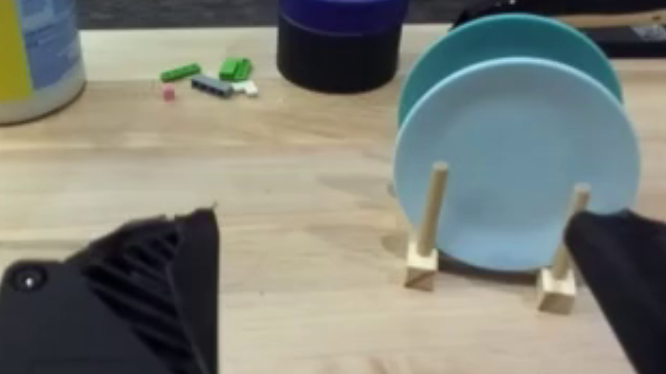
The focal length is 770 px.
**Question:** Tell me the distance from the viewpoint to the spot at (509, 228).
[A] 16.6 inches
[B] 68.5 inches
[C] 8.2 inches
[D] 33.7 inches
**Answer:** A

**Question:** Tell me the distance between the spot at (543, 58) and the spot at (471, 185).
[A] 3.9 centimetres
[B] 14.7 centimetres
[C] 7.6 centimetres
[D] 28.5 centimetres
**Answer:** C

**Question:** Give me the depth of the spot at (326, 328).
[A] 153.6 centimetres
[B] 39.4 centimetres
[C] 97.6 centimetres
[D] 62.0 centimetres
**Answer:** B

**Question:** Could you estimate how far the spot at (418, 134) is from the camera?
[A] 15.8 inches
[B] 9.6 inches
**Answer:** A

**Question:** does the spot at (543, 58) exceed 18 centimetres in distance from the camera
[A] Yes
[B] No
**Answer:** A

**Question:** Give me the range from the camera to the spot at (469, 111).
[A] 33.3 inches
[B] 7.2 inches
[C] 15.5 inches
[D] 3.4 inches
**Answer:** C

